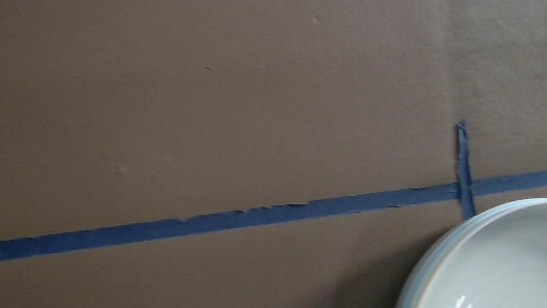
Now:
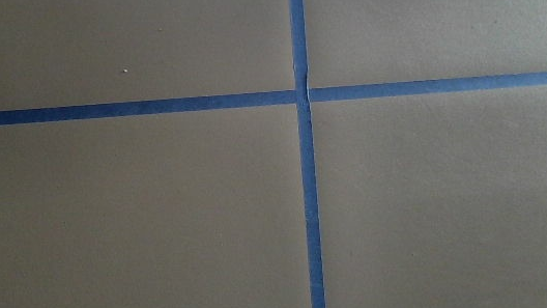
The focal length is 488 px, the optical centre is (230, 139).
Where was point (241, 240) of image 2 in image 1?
out of view
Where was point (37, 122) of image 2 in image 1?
out of view
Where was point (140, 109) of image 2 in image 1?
out of view
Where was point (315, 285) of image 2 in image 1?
out of view
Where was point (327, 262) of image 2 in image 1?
out of view
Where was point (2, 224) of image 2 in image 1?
out of view
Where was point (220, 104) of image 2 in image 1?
out of view
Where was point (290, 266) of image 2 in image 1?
out of view
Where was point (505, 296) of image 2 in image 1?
out of view
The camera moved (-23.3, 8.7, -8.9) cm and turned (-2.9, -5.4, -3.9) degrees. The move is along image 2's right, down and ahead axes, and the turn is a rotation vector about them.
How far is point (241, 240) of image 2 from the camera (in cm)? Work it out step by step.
In image 1: out of view, so can't triangulate
Depth ~ 36.0 cm
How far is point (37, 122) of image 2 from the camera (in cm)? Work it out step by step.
In image 1: out of view, so can't triangulate
Depth ~ 35.4 cm
